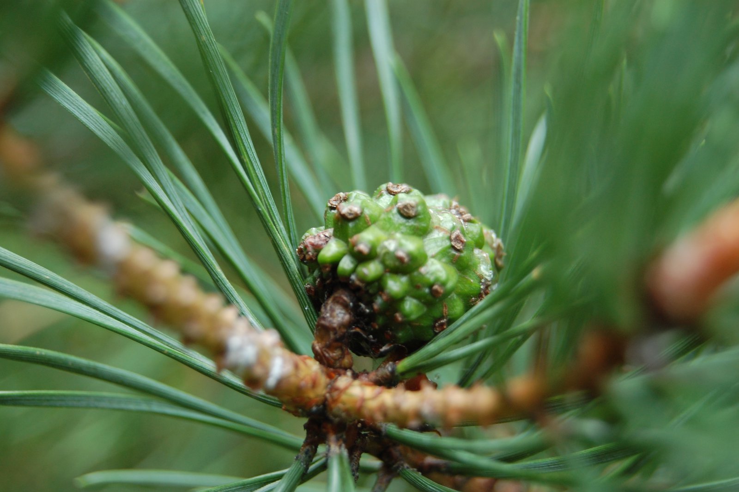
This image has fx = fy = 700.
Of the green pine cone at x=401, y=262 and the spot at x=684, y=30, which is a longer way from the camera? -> Looking at the green pine cone at x=401, y=262 and the spot at x=684, y=30, the one further back is the green pine cone at x=401, y=262.
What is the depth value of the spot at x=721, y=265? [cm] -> Along the camera's viewing axis, the spot at x=721, y=265 is 6.3 cm out.
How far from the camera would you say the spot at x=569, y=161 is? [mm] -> Relative to the camera, the spot at x=569, y=161 sits at a depth of 64 mm.
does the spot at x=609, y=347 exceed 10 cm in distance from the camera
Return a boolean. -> false
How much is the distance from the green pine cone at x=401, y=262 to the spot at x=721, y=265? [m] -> distance from the green pine cone at x=401, y=262 to the spot at x=721, y=265 is roughly 0.039 m
